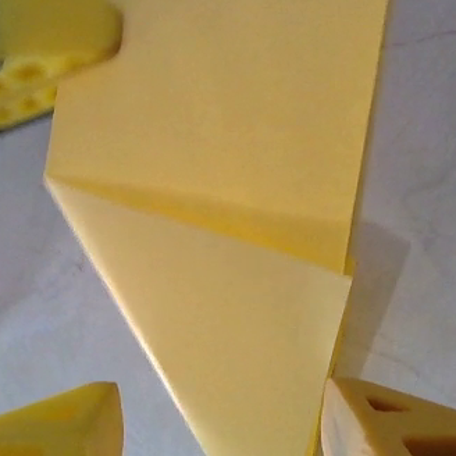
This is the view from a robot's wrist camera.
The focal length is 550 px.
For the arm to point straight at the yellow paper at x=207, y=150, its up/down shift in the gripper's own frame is 1.5 cm up.
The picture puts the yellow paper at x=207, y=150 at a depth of 16.3 cm.
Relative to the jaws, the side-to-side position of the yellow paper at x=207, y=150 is 0.3 cm left.
